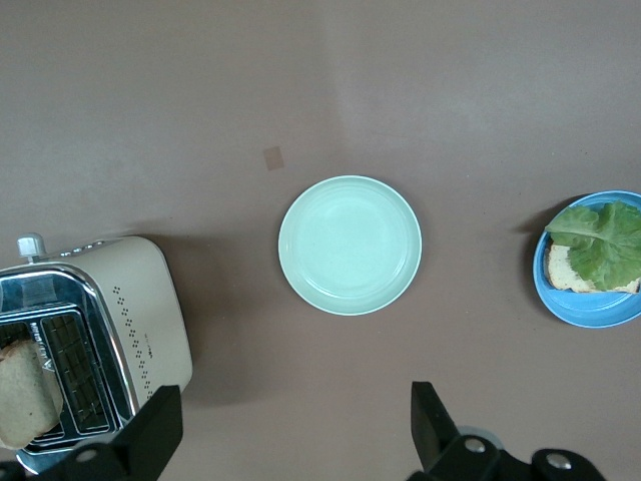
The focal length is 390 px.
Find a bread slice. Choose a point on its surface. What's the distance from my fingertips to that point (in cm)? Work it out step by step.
Where the fingertips would meet: at (299, 391), depth ≈ 16.4 cm
Bread slice: at (25, 392), depth ≈ 40.7 cm
Ahead = object depth − fingertip depth = 40.7 − 16.4 = 24.3 cm
Right of the fingertips ≈ -30.5 cm
Down from the fingertips ≈ 9.4 cm
Total distance = √(ahead² + right² + down²) = √(24.3² + (-30.5)² + 9.4²) = 40.1 cm
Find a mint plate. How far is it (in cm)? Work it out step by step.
Location: (350, 246)
Edge pixels: (277, 245), (422, 245)
Span in pixels = 422 − 277 = 145 px
Actual span ≈ 20.1 cm
Distance from the camera = focal length × actual span / span in pixels = 390 × 20.1 / 145 = 54.1 cm
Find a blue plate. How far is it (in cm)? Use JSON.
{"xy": [591, 302], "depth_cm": 56.5}
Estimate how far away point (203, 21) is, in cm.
50.8
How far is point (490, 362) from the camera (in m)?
0.599
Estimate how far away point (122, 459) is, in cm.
10.9
